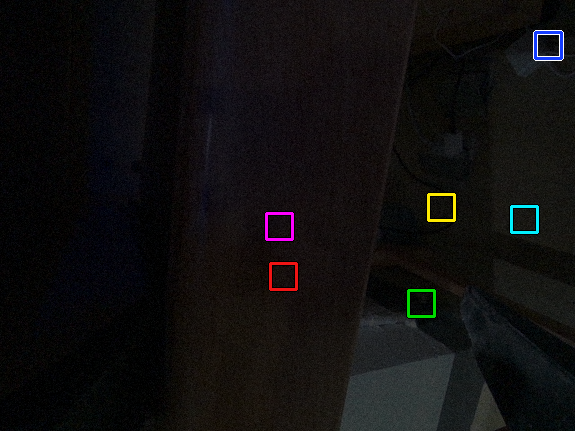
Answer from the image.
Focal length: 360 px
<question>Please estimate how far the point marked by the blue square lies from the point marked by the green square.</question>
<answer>About 58.1 centimeters.</answer>
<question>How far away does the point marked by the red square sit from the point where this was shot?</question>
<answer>About 7.8 centimeters.</answer>
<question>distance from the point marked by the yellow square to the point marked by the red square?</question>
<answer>About 87.4 centimeters.</answer>
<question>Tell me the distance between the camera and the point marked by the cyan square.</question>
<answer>About 69.6 centimeters.</answer>
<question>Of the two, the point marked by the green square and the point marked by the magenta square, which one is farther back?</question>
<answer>The point marked by the green square.</answer>
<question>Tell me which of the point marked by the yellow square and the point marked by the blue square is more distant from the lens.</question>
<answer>The point marked by the yellow square.</answer>
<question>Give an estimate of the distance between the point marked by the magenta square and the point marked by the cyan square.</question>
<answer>About 77.6 centimeters.</answer>
